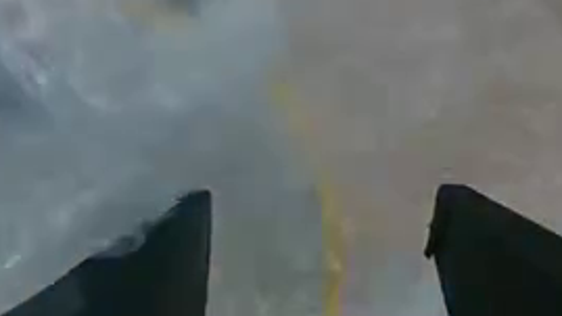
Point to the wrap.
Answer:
(90, 72)

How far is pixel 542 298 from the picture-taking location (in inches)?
3.02

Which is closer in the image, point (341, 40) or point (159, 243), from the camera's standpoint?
point (159, 243)

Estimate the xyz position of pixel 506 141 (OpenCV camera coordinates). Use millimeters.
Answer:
(75, -6, 229)

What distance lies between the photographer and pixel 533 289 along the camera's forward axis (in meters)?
0.078

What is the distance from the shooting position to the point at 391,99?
23.1 centimetres

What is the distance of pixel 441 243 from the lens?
0.350ft

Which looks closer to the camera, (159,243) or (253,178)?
(159,243)

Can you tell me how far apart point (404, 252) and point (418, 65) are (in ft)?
0.207

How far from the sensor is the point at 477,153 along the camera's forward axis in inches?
8.96

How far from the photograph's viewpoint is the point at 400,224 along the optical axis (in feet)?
0.727

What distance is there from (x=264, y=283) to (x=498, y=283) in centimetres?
13.5

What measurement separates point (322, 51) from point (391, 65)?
2.4 centimetres

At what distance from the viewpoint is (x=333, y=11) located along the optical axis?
0.777ft

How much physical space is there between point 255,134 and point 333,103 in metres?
0.028

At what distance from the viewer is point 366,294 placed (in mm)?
217

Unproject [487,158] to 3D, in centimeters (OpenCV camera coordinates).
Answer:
(6.8, 0.0, 22.7)
